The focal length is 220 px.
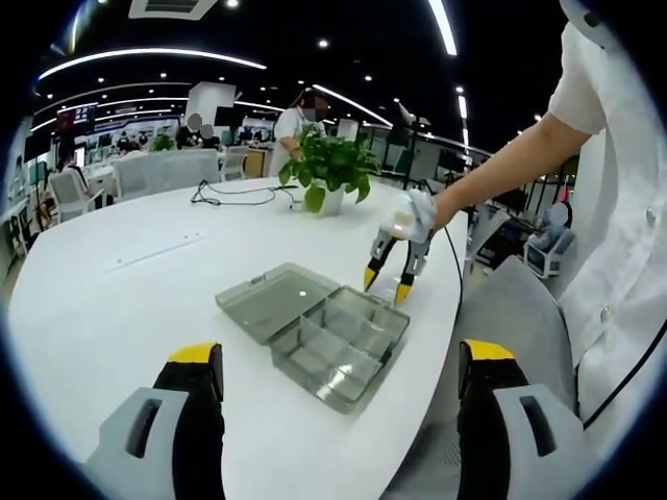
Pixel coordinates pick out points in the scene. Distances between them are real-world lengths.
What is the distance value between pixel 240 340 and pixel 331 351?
0.12 m

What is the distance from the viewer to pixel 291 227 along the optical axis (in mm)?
627

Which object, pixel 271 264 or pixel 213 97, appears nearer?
pixel 271 264

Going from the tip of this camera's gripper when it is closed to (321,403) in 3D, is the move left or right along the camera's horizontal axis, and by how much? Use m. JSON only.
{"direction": "left", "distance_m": 0.022}

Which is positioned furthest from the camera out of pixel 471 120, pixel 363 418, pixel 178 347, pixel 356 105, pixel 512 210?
pixel 356 105

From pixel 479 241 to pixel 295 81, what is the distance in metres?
5.06

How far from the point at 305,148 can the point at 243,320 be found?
634mm

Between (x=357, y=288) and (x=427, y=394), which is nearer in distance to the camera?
(x=427, y=394)

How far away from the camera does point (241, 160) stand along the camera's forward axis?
274.4cm

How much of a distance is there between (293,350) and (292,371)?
5.1cm

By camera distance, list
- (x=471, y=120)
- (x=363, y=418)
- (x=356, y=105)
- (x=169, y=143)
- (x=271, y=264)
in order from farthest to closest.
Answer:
(x=356, y=105), (x=471, y=120), (x=169, y=143), (x=271, y=264), (x=363, y=418)

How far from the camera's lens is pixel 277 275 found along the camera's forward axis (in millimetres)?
364

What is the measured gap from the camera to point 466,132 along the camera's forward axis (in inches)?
169.23

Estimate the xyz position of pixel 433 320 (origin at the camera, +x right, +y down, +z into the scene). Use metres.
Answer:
(0.172, 0.129, 0.357)

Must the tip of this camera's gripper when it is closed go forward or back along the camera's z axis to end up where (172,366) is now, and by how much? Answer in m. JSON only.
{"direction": "back", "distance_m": 0.055}

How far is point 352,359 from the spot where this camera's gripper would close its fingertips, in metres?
0.17

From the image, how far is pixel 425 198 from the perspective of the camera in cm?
27.5

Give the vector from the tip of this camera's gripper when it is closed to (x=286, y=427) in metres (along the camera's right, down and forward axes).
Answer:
(-0.056, 0.123, 0.047)

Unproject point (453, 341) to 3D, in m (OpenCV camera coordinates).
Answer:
(0.209, 0.167, 0.332)

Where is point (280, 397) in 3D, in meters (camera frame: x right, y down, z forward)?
(-0.063, 0.163, 0.195)

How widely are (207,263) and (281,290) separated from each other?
0.615 ft

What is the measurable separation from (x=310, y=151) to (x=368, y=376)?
0.69 m

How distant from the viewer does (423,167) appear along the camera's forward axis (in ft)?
16.38

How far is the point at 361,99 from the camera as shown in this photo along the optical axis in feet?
14.29

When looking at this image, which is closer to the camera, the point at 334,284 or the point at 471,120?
the point at 334,284

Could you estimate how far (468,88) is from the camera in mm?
2627

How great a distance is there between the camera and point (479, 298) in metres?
0.36
